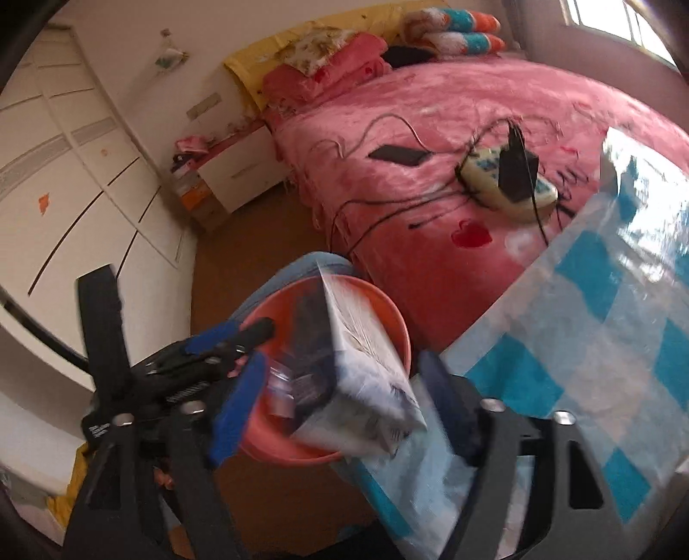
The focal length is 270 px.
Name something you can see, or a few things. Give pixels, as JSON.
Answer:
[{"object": "box", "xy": [366, 387]}, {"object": "blue-checked cloth", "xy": [581, 344]}]

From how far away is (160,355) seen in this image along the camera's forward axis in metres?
0.185

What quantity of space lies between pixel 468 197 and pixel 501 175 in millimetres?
73

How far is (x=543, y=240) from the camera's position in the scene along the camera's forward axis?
0.877ft

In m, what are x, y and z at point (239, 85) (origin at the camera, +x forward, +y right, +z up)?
(1.318, -0.732, 1.364)

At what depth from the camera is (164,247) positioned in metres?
1.261

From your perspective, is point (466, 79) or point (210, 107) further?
point (210, 107)

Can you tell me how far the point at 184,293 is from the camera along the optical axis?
4.195ft

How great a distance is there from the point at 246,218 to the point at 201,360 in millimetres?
1634

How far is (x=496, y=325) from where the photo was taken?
0.469 ft

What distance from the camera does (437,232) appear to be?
0.326 m

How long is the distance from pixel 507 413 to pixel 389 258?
33.2 cm

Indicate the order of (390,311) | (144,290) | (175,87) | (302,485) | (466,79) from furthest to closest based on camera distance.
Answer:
(175,87), (144,290), (466,79), (302,485), (390,311)

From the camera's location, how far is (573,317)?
0.119 m

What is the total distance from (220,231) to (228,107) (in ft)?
2.954

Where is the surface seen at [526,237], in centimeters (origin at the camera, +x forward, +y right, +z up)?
(27.8, 22.8, 6.1)

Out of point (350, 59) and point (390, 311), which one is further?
point (350, 59)

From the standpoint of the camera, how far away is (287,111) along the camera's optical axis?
121.6cm
